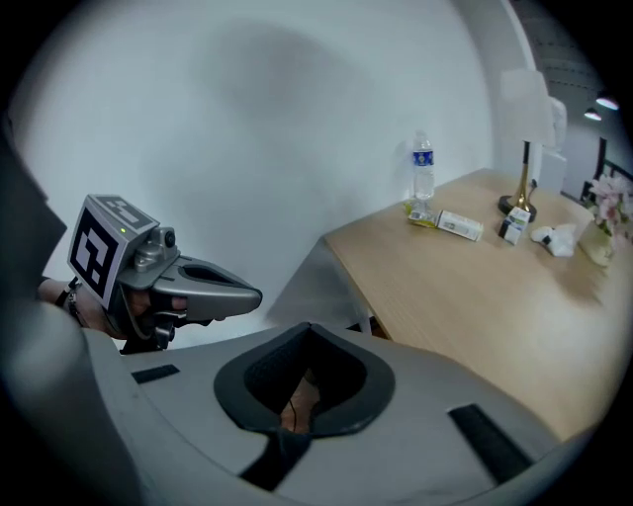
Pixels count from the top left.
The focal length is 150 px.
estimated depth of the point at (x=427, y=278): 228mm
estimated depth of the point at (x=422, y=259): 262mm
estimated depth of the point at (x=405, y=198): 470mm
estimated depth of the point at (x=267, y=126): 287mm
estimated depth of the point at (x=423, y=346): 154mm
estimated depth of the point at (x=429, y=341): 155mm
